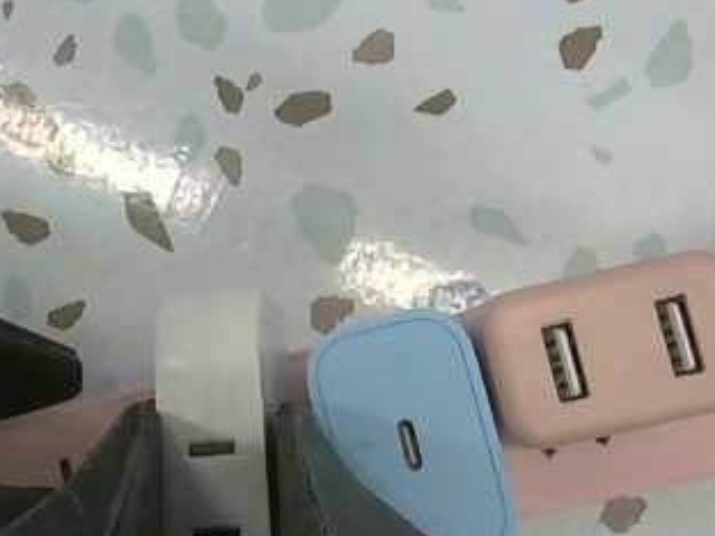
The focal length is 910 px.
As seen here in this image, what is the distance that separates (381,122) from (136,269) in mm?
70

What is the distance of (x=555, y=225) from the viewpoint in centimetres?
22.4

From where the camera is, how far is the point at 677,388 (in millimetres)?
147

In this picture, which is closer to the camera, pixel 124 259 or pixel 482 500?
pixel 482 500

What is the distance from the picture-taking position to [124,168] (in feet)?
0.731

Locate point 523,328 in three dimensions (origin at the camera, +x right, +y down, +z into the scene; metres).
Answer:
(0.026, 0.010, 0.148)

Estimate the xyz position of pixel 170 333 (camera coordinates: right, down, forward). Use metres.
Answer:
(-0.028, 0.010, 0.135)

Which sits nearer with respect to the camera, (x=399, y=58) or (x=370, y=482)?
(x=370, y=482)

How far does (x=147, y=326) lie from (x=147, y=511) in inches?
4.08

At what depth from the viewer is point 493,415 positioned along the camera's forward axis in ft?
0.494

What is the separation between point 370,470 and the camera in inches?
5.75

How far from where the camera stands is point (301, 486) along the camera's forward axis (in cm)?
10.9

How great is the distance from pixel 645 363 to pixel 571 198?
0.277 ft

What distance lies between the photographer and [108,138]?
224 mm

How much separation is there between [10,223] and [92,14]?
5.8cm

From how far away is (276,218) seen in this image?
8.75 inches

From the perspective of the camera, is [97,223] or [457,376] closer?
[457,376]

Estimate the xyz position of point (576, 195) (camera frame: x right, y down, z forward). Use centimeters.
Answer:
(5.1, -1.7, 22.6)

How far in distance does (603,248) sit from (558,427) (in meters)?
0.088

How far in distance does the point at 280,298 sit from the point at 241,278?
11 mm

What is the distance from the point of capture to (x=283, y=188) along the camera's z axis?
22.3 centimetres
